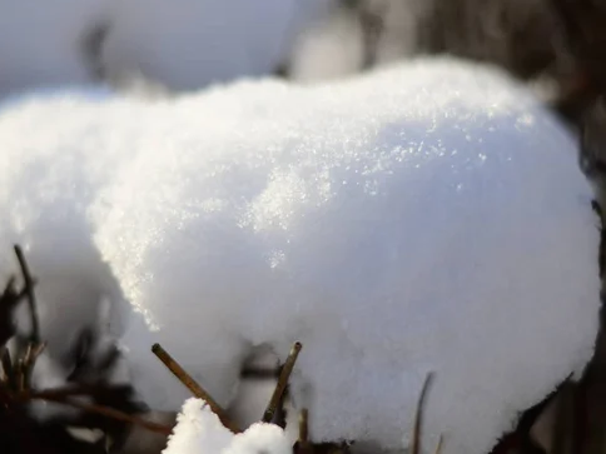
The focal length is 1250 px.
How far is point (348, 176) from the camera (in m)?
0.219
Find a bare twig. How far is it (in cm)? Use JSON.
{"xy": [29, 293], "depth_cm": 23.3}
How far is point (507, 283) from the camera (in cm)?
21.3
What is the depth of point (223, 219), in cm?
22.0
